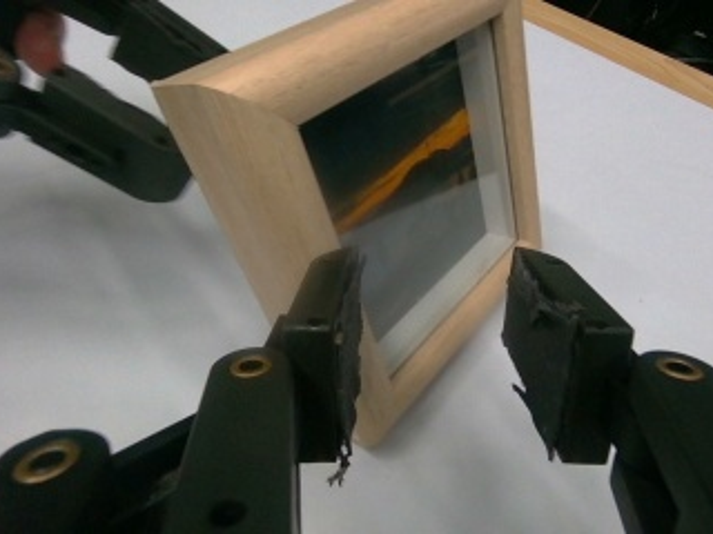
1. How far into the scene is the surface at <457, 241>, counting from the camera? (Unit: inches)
7.3 in.
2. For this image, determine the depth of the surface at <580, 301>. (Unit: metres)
0.079 m.
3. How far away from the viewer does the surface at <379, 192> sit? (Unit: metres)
0.151 m.
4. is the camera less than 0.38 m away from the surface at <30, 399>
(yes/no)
Yes.
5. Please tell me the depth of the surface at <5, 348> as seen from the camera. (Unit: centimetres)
19.3 cm.
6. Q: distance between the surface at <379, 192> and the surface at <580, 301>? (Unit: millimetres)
83 mm.
